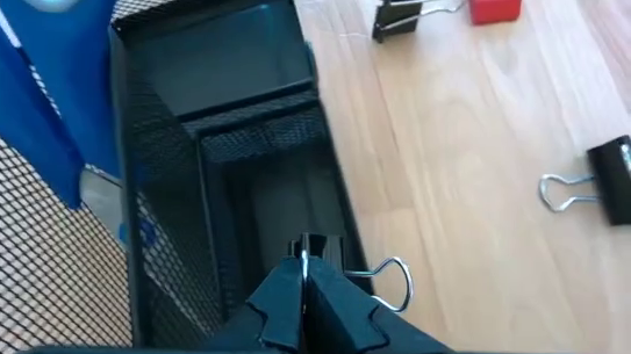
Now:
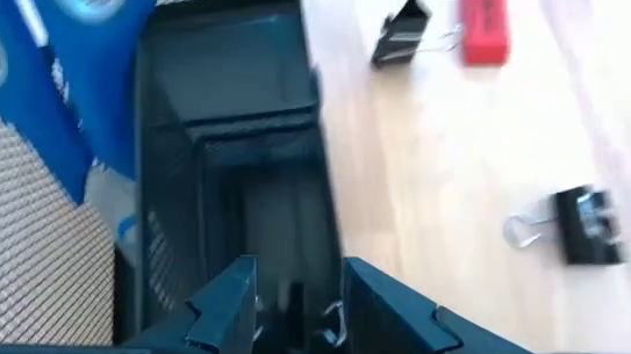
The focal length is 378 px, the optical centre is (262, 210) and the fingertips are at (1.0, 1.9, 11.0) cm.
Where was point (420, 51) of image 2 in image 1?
[424, 15]
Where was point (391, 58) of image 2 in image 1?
[394, 26]
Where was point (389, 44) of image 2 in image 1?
[391, 10]
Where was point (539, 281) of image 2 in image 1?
[584, 246]
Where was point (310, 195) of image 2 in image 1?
[322, 182]
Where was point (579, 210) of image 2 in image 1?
[625, 159]
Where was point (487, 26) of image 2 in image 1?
out of view
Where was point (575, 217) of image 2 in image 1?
[621, 168]
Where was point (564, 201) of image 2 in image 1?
[599, 158]
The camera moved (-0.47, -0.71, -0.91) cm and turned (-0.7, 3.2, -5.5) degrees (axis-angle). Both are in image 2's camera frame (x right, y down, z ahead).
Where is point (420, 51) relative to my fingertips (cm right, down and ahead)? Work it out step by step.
In image 1: (424, 15)
Lens distortion: small
Corrected for the turn = (424, 15) rotated by (0.7, -3.2, 5.5) degrees = (418, 29)
Disparity in y = 29 - 51 = -22 px
Pixels from centre = 29 - 210 = -181 px
Depth = (focal length × move down - pixels from centre × move ahead) / disparity = (378 × (-0.71) - (-181) × (-0.91)) / (-22) = (-268.38 - 164.71) / (-22) = -433.09 / (-22) = 19.7 cm
Right of the camera = (x - centre x) × depth / focal length = (420 - 262) × 19.7 / 378 = 8.2 cm
Down from the camera = (y - centre y) × depth / focal length = (51 - 210) × 19.7 / 378 = -8.3 cm
Offset = (right, down, depth) - fingertips = (8.2, -8.3, 19.7) - (1.0, 1.9, 11.0) = (7.2, -10.2, 8.7) cm
Between the fingers? no
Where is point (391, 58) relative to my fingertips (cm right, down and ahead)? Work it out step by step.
In image 1: (394, 26)
Lens distortion: small
Corrected for the turn = (394, 26) rotated by (0.7, -3.2, 5.5) degrees = (388, 36)
Disparity in y = 36 - 58 = -22 px
Pixels from centre = 36 - 210 = -174 px
Depth = (focal length × move down - pixels from centre × move ahead) / disparity = (378 × (-0.71) - (-174) × (-0.91)) / (-22) = (-268.38 - 158.34) / (-22) = -426.72 / (-22) = 19.4 cm
Right of the camera = (x - centre x) × depth / focal length = (391 - 262) × 19.4 / 378 = 6.6 cm
Down from the camera = (y - centre y) × depth / focal length = (58 - 210) × 19.4 / 378 = -7.8 cm
Offset = (right, down, depth) - fingertips = (6.6, -7.8, 19.4) - (1.0, 1.9, 11.0) = (5.6, -9.7, 8.4) cm
Between the fingers? no
